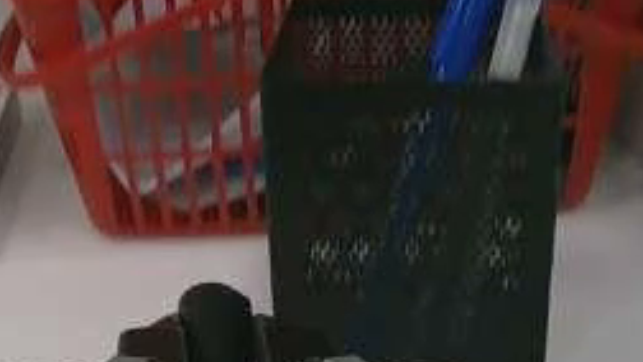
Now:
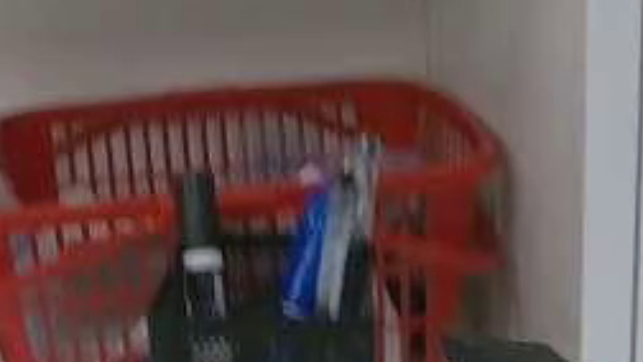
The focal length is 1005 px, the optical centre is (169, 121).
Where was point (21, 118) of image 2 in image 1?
out of view
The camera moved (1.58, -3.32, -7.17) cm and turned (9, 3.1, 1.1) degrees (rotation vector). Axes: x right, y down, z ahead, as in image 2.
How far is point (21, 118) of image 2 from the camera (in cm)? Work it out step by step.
Same point in image 1: out of view, so can't triangulate
Estimated depth ≈ 55.5 cm
